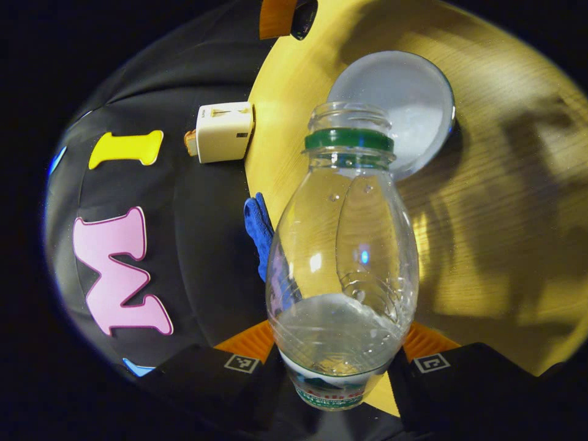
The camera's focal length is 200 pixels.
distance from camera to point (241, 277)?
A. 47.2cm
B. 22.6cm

A.

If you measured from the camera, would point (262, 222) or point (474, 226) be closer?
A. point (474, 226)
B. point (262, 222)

A.

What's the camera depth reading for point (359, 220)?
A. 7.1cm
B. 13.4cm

A.

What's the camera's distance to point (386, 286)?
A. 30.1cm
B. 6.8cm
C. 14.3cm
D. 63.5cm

B.

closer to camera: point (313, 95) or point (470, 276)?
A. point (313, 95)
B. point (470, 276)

B.

